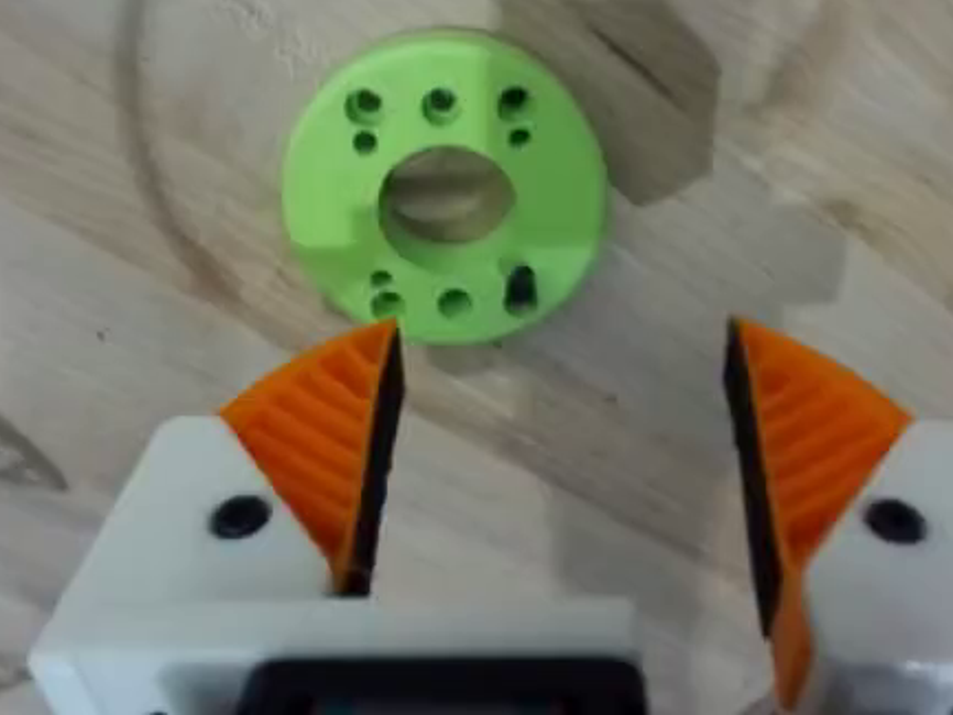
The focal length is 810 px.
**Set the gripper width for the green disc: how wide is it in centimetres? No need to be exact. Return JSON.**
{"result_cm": 8}

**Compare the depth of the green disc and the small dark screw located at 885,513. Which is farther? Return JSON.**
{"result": "green disc"}

